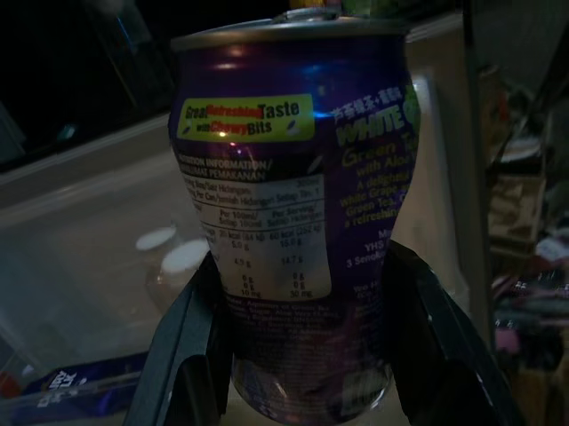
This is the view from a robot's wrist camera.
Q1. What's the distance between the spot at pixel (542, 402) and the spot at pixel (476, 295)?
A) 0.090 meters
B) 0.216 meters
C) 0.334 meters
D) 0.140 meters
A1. C) 0.334 meters

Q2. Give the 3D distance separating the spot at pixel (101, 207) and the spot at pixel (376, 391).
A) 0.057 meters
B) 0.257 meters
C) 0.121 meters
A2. B) 0.257 meters

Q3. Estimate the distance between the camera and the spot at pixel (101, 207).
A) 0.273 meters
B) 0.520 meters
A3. A) 0.273 meters

